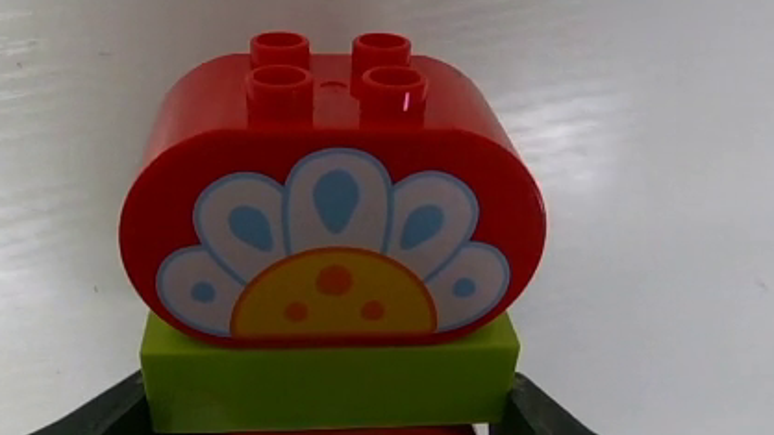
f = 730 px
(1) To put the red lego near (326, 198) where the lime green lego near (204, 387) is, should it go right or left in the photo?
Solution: Left.
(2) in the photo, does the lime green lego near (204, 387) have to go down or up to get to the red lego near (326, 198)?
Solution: Up.
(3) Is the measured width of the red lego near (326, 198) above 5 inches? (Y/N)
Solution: N.
